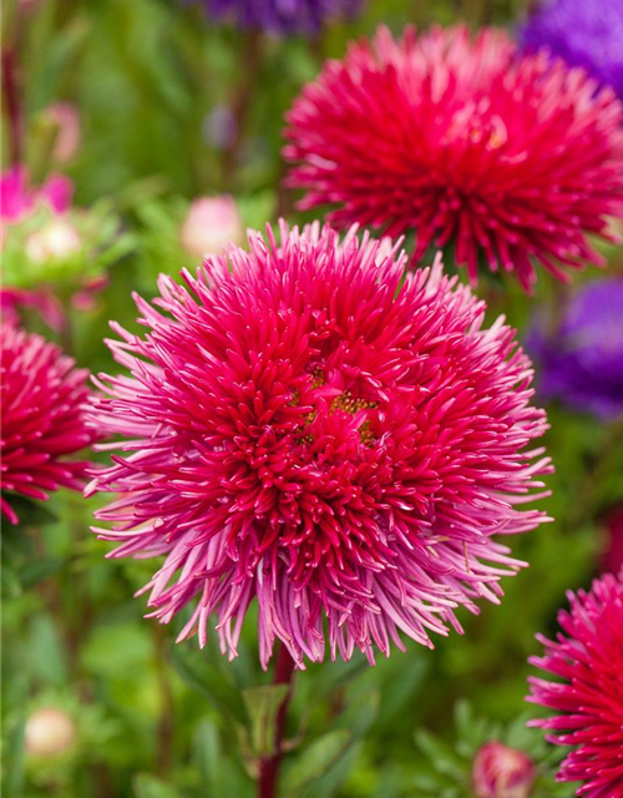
Q1. From the camera, how far is the pink flower bud at x=211, y=226?
A1. about 14.7 inches

Q2. Tell me how wide the pink flower bud at x=211, y=226 is.
A2. about 0.7 inches

